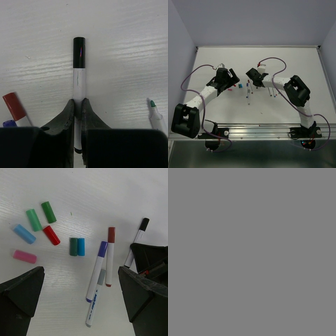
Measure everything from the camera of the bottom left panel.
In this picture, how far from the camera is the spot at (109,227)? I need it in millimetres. That's 262 millimetres.
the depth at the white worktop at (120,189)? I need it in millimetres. Its depth is about 260 millimetres.
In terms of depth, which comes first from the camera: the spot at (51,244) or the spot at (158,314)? Closer: the spot at (158,314)
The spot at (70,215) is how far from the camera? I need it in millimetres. About 223 millimetres from the camera.
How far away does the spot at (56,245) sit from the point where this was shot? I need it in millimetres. That's 220 millimetres.
